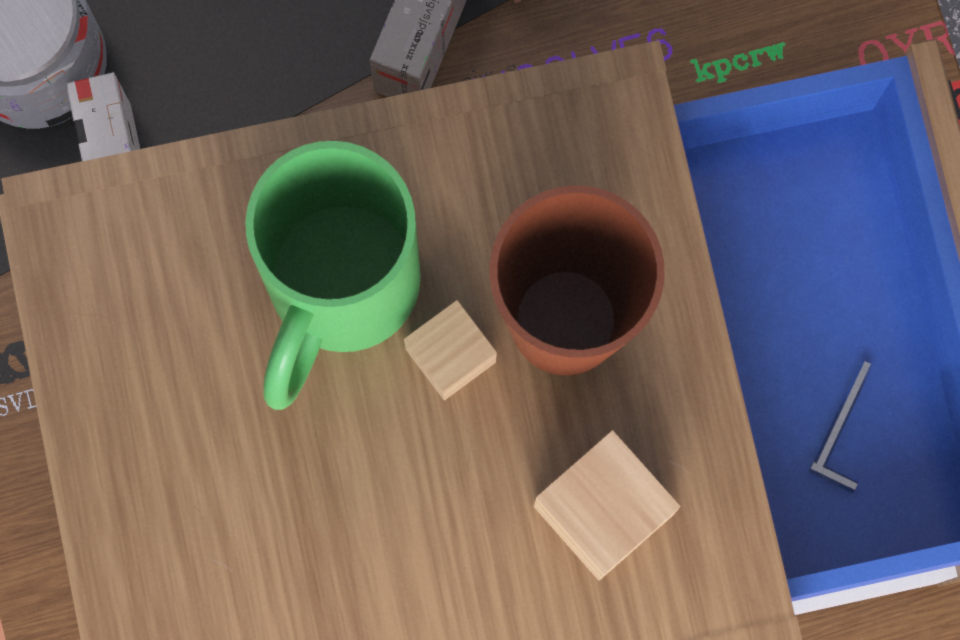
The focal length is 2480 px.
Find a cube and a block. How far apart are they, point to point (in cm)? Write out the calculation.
Cube: pixel (605, 505), depth ~ 100.4 cm
Block: pixel (450, 350), depth ~ 102.9 cm
Offset in the image plane ~ 8.9 cm
Depth offset = 102.9 - 100.4 = 2.5 cm
Straight-line distance = sqrt(offset in the image plane**2 + depth offset**2) = sqrt(8.9**2 + 2.5**2) = 9.2 cm
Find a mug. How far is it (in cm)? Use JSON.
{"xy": [331, 251], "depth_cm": 105.9}
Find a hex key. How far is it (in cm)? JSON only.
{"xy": [837, 430], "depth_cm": 113.5}
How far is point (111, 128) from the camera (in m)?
1.38
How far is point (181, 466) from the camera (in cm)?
104.8
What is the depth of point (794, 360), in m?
1.15
